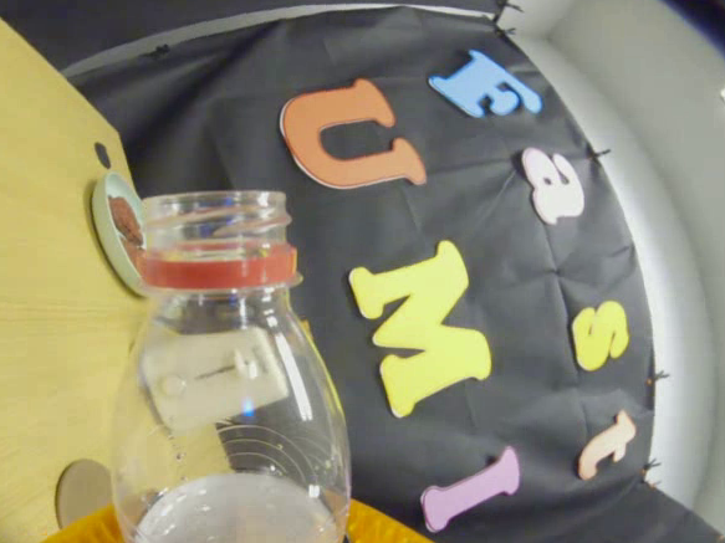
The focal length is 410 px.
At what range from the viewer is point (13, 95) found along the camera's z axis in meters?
0.384

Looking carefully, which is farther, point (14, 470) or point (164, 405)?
point (14, 470)

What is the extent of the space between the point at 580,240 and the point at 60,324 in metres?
1.269

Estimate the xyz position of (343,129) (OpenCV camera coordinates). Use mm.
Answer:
(-22, -387, 925)

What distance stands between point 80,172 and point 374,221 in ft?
1.948

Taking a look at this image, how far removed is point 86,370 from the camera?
1.105ft

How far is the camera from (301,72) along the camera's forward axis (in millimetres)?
930

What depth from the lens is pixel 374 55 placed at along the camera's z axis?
1.022 metres

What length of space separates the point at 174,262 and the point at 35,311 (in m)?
0.344

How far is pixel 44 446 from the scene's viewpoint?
219 millimetres

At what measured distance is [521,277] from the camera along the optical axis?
100.2 centimetres

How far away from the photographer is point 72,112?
23.23 inches

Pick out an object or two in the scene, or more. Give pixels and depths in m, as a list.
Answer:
- bottle (233, 426): 0.073 m
- coaster (117, 231): 0.506 m

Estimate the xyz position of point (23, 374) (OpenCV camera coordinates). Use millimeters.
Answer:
(-274, 88, 238)

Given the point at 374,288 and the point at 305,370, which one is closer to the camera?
the point at 305,370

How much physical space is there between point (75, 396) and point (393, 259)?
70.0 cm

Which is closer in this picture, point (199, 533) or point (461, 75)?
point (199, 533)

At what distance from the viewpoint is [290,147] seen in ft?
2.857
